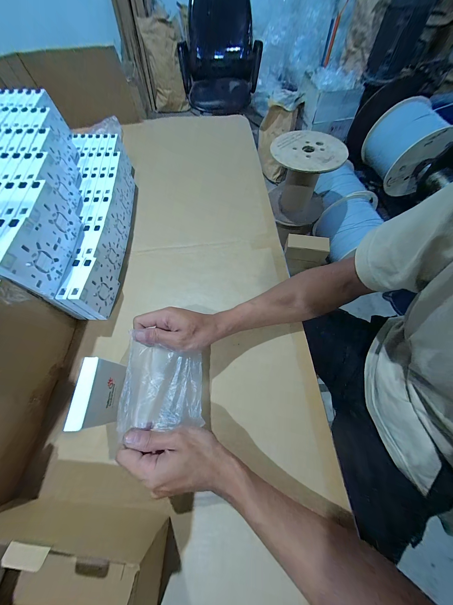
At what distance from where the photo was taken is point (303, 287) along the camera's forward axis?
1.075 feet

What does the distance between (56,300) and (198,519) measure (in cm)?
38.1

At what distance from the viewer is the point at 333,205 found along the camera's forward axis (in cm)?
112.9

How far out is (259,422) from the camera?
31.8cm

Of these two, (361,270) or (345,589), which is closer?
(345,589)

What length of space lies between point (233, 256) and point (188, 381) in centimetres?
28.5

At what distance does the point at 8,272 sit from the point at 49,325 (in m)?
0.133

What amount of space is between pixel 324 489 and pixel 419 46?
2.472 m

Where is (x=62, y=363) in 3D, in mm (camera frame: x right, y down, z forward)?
(-297, 111, 364)

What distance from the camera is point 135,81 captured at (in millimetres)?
1402

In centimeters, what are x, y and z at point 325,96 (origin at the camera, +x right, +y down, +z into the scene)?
(63.5, -131.1, 128.6)

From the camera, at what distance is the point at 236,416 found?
319 mm

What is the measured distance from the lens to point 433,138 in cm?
95.3

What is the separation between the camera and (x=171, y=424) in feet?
0.850

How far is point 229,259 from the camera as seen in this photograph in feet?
1.500

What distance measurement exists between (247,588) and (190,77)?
247.3cm

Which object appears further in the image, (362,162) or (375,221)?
(362,162)

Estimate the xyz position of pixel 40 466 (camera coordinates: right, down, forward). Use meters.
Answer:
(-0.278, 0.244, 0.301)

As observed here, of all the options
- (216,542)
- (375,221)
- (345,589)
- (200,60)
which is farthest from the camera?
(200,60)

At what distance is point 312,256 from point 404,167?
2.192ft

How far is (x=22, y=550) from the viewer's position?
18.7 cm

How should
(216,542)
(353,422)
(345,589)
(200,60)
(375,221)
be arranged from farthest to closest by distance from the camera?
(200,60), (375,221), (353,422), (216,542), (345,589)

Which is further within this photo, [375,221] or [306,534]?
[375,221]
